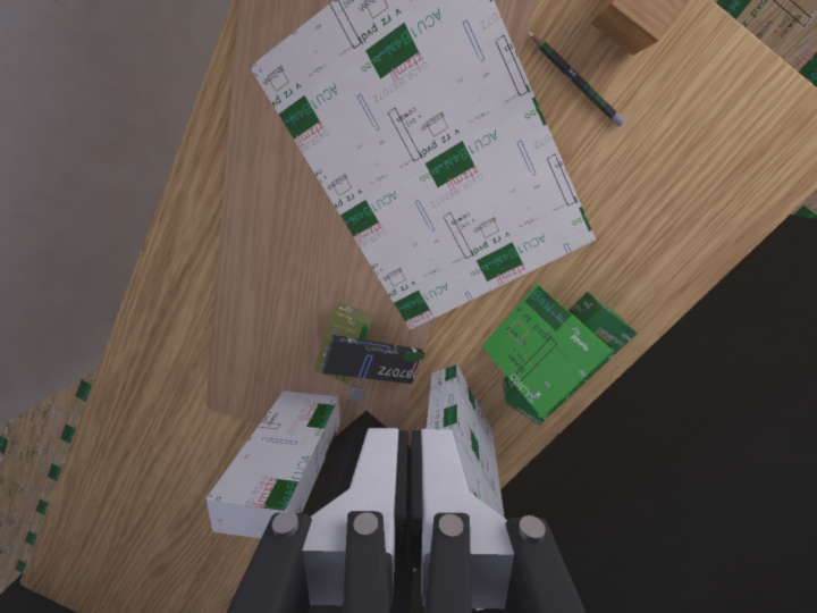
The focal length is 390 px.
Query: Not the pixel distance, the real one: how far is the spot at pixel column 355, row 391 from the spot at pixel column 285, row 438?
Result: 9.9 cm
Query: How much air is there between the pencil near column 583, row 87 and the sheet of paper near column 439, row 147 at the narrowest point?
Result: 1.4 cm
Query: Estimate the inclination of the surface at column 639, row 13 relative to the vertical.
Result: 90 deg
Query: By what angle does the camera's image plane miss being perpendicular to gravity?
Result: 22 deg
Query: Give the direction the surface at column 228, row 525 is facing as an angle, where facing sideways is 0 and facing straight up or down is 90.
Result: 90 deg
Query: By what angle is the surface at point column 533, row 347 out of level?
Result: 47 deg
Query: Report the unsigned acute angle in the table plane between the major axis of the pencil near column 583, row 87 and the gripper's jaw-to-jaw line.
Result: 38 deg
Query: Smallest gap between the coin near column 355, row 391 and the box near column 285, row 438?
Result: 1.1 cm
